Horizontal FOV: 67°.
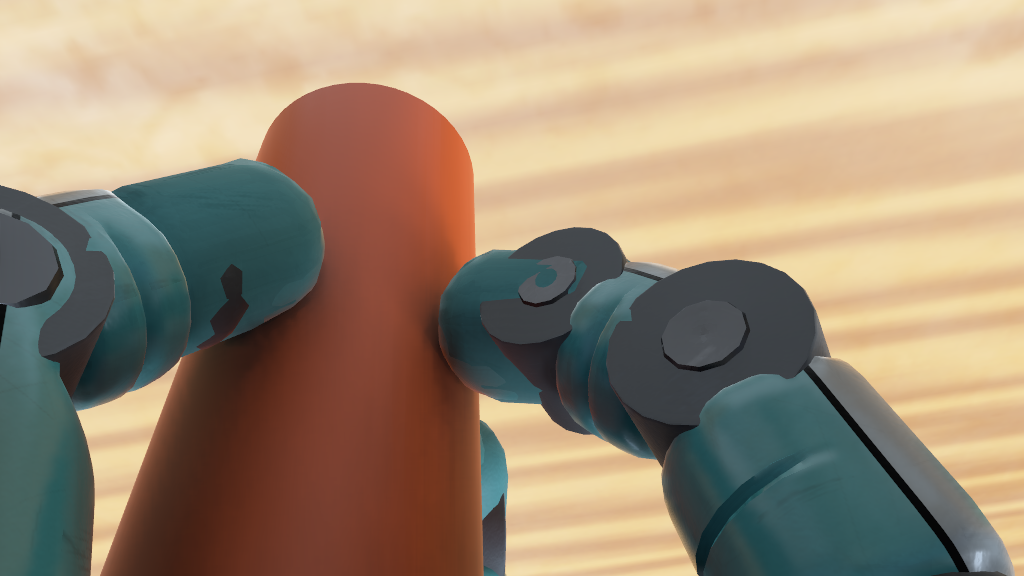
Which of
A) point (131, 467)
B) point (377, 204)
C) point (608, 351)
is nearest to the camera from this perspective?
point (608, 351)

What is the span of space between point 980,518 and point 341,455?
64 mm

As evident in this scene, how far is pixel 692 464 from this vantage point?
75 millimetres

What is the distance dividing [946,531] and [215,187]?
8.6cm

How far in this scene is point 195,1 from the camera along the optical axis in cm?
28.0

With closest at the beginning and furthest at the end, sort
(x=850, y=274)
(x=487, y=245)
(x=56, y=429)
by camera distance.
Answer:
(x=56, y=429) < (x=487, y=245) < (x=850, y=274)

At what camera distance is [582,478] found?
1.588ft

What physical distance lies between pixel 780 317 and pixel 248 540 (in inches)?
2.36

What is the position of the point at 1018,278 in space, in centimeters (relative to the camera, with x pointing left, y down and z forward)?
(-25.6, -0.5, 39.1)

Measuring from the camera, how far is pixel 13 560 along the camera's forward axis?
0.185 ft

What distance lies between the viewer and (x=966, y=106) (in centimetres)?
32.5

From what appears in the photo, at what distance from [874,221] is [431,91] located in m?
0.214

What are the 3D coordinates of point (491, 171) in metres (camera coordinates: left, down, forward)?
(0.009, -0.050, 0.334)

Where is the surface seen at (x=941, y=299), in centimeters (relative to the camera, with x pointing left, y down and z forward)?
(-22.1, 0.6, 39.8)

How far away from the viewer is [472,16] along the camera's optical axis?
28.9cm

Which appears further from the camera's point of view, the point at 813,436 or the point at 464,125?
the point at 464,125

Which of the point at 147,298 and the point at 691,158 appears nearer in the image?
the point at 147,298

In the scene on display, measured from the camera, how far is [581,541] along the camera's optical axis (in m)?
0.532

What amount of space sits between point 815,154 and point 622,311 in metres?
0.280

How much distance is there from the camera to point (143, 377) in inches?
3.43

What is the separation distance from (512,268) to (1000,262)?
367 millimetres

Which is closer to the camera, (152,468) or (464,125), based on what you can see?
(152,468)

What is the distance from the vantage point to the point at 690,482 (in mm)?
74
